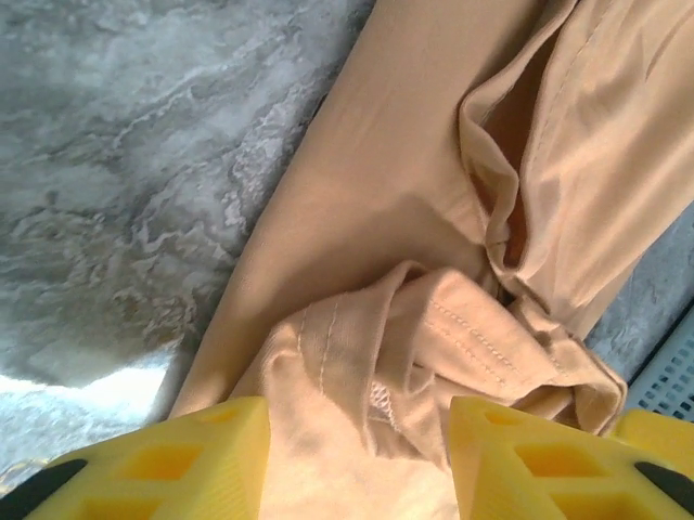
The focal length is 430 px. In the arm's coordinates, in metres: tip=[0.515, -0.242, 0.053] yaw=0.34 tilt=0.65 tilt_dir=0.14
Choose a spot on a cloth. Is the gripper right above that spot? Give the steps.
Cloth: pixel (492, 161)
Going straight down, the gripper lands at: (322, 380)
Offset right in the picture ≈ 0.058 m
Offset up in the picture ≈ 0.041 m
Picture right, in the arm's axes = (cos(yaw), sin(yaw)) = (cos(0.34), sin(0.34)) = (0.943, 0.333)
Picture up, in the arm's axes = (-sin(yaw), cos(yaw)) = (-0.333, 0.943)
Move = offset right * picture right + offset up * picture up = 0.058 * (0.943, 0.333) + 0.041 * (-0.333, 0.943) = (0.041, 0.058) m
Target = tip + move = (0.515, -0.242) + (0.041, 0.058) = (0.556, -0.184) m
Distance to move = sqrt(0.041^2 + 0.058^2) = 0.071 m
Lined up (within 0.02 m)? 0.071 >= 0.02, so no
